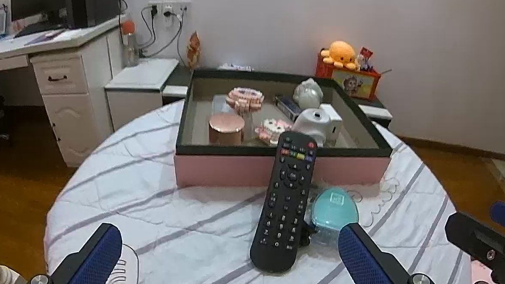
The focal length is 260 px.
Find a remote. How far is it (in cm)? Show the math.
Location: (284, 205)
Edge pixels: (265, 197), (306, 208)
Apparent size = sqrt((306 - 265)**2 + (208 - 197)**2) = 42 px
Physical size ~ 4.2 cm
Depth = focal length * physical size / apparent size = 260 * 4.2 / 42 = 26.0 cm
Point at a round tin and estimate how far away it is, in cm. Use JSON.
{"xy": [226, 128], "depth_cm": 31.7}
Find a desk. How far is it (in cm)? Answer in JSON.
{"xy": [33, 47], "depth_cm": 87.0}
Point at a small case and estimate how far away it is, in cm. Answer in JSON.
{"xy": [333, 213], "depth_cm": 25.1}
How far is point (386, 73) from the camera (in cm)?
139.2
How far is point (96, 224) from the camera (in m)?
0.251
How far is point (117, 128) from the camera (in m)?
1.319
